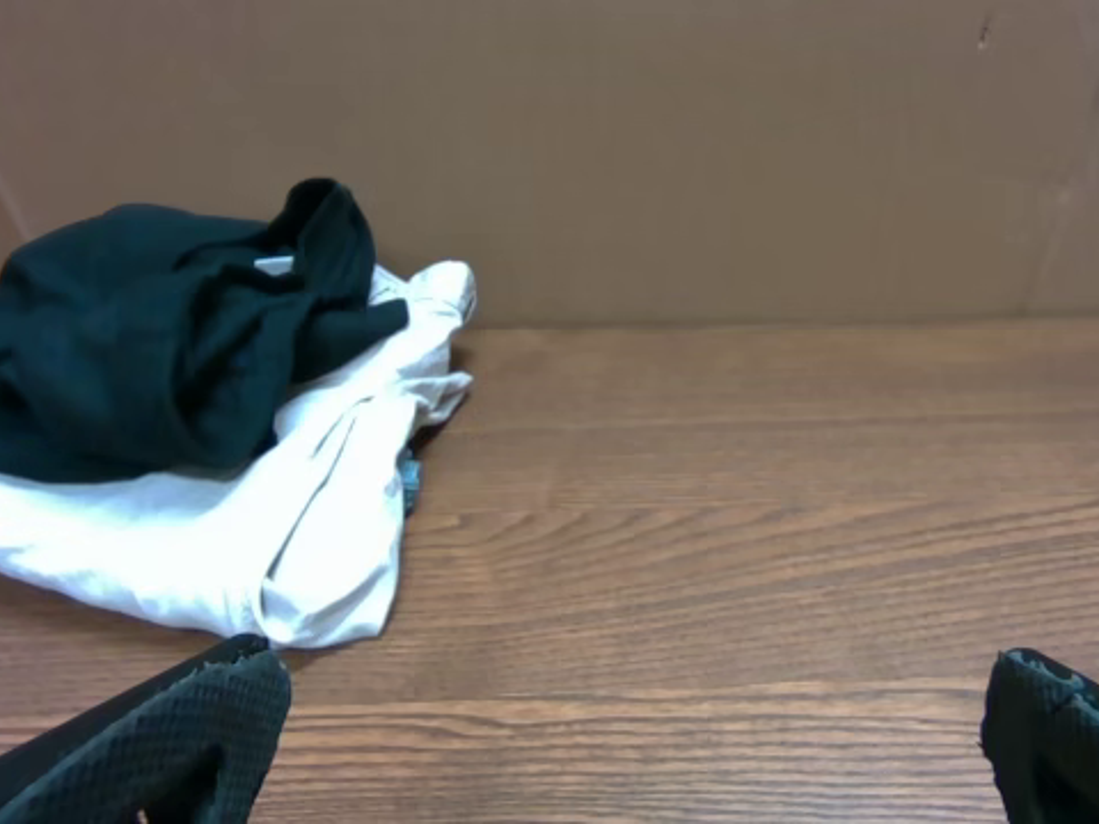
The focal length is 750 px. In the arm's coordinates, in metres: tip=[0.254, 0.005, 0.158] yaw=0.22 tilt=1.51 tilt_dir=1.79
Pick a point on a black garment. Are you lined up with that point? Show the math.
Black garment: pixel (113, 369)
Spot straight below the gripper: below the picture
Offset right in the picture ≈ -0.214 m
Offset up in the picture ≈ 0.207 m
Picture right, in the arm's axes = (cos(yaw), sin(yaw)) = (cos(0.22), sin(0.22)) = (0.976, 0.218)
Picture up, in the arm's axes = (-sin(yaw), cos(yaw)) = (-0.218, 0.976)
Move = offset right * picture right + offset up * picture up = -0.214 * (0.976, 0.218) + 0.207 * (-0.218, 0.976) = (-0.254, 0.155) m
New position = tip + move = (0.254, 0.005) + (-0.254, 0.155) = (0.000, 0.160) m
Length of the move = sqrt((-0.254)^2 + 0.155^2) = 0.298 m
Lined up (within 0.02 m)? 0.298 >= 0.02, so no
